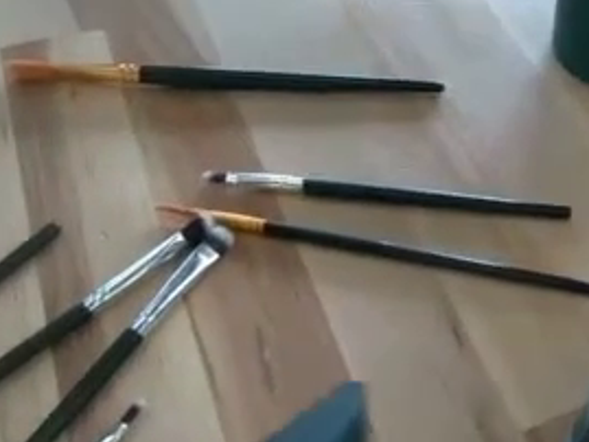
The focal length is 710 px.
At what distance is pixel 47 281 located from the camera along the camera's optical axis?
10.59 inches

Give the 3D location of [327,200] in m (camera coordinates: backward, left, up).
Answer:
(-0.283, -0.014, 0.008)

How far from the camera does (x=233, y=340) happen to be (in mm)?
247

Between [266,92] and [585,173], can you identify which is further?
[266,92]

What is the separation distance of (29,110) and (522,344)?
0.733 ft

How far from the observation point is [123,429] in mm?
228

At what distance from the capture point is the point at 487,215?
0.889ft

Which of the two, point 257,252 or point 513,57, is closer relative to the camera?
point 257,252

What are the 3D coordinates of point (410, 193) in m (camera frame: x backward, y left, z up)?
(-0.276, -0.046, 0.011)

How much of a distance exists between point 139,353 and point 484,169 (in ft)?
0.49

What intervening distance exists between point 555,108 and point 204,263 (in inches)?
6.54

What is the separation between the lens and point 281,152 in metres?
0.30

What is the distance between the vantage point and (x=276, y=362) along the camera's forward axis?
24.0 centimetres

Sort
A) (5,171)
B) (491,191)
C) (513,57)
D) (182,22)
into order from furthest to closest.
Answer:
(182,22)
(513,57)
(5,171)
(491,191)

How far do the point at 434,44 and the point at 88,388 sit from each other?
0.21 m

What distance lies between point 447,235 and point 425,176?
31 mm

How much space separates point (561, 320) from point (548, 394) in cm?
3.0

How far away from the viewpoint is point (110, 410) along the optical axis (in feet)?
0.77

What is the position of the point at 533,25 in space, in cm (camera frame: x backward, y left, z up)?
(-34.3, -11.8, 9.7)

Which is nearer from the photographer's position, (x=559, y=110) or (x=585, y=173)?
(x=585, y=173)

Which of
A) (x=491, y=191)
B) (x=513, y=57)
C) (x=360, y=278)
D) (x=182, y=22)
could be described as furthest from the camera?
(x=182, y=22)

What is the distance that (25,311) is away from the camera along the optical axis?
0.26m

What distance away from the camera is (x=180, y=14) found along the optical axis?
14.23 inches
